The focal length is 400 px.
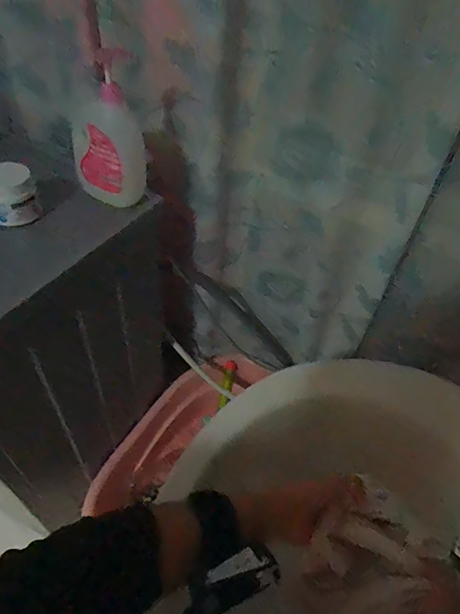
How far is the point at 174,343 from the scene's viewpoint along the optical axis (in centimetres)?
120.4

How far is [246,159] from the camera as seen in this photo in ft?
2.79

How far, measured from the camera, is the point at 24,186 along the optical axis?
1.860 ft

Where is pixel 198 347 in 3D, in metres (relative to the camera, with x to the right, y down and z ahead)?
(-0.097, 0.125, 1.231)

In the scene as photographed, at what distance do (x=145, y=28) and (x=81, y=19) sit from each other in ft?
0.47

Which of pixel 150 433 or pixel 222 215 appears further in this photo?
pixel 150 433

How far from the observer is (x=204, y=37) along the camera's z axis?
0.74 m

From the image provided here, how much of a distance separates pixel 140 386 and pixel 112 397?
0.09 m

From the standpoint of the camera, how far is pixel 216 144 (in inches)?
33.80

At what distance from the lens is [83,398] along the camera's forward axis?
1067 millimetres

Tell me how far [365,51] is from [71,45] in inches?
17.66

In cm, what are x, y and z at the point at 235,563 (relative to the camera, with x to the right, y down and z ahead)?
(0.5, 20.7, 32.0)

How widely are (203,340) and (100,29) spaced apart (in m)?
0.81

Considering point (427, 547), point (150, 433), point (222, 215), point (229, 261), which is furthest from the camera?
point (150, 433)

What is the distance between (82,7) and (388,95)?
488mm

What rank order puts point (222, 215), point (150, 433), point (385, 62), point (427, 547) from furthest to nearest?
point (150, 433) > point (222, 215) > point (385, 62) > point (427, 547)

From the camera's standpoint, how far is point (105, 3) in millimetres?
643

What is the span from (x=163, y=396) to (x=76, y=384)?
297mm

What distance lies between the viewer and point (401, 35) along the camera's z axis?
567 mm

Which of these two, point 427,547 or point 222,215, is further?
point 222,215

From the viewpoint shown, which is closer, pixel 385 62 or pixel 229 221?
pixel 385 62

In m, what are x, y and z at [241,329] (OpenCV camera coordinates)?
(0.035, 0.069, 1.217)

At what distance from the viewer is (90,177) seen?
69.6 cm
